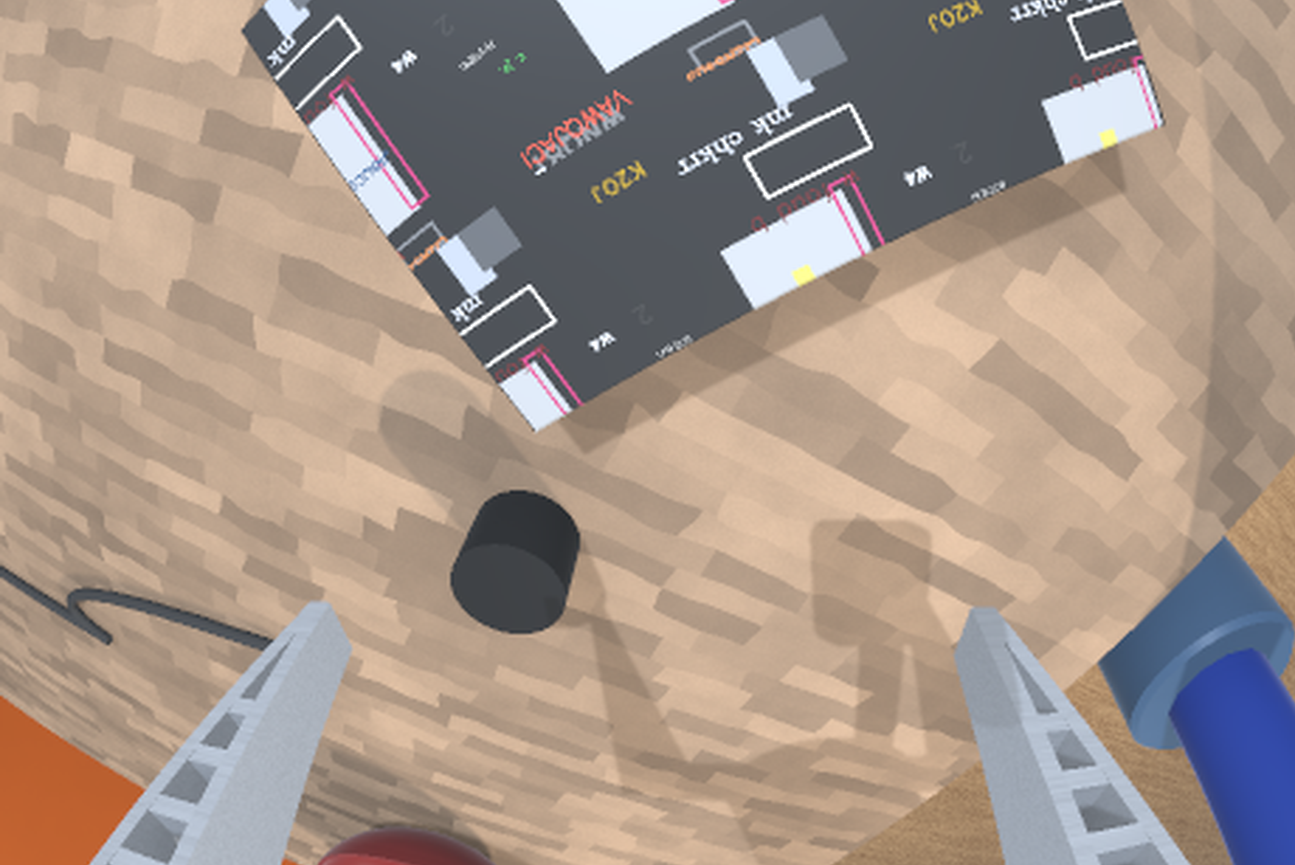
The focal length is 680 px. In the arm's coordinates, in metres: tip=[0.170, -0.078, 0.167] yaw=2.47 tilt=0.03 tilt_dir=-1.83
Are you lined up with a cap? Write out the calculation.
Cap: pixel (516, 562)
Spot straight below the gripper: (673, 369)
Error right in the picture ~ -0.042 m
Error up in the picture ~ -0.045 m
Picture right, in the arm's axes = (cos(yaw), sin(yaw)) = (cos(2.47), sin(2.47)) = (-0.783, 0.622)
Picture up, in the arm's axes = (-sin(yaw), cos(yaw)) = (-0.622, -0.783)
Move = error right * picture right + error up * picture up = -0.042 * (-0.783, 0.622) + (-0.045) * (-0.622, -0.783) = (0.061, 0.009) m
Target = tip + move = (0.170, -0.078) + (0.061, 0.009) = (0.231, -0.069) m
Distance to move = sqrt(0.061**2 + 0.009**2) = 0.062 m
Lined up (within 0.02 m)? 0.062 >= 0.02, so no
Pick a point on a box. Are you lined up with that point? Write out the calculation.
Box: pixel (682, 136)
Spot straight below the gripper: (673, 369)
Error right in the picture ~ 0.004 m
Error up in the picture ~ 0.061 m
Picture right, in the arm's axes = (cos(yaw), sin(yaw)) = (cos(2.47), sin(2.47)) = (-0.783, 0.622)
Picture up, in the arm's axes = (-sin(yaw), cos(yaw)) = (-0.622, -0.783)
Move = error right * picture right + error up * picture up = 0.004 * (-0.783, 0.622) + 0.061 * (-0.622, -0.783) = (-0.041, -0.045) m
Target = tip + move = (0.170, -0.078) + (-0.041, -0.045) = (0.129, -0.123) m
Distance to move = sqrt((-0.041)**2 + (-0.045)**2) = 0.061 m
Lined up (within 0.02 m)? 0.061 >= 0.02, so no
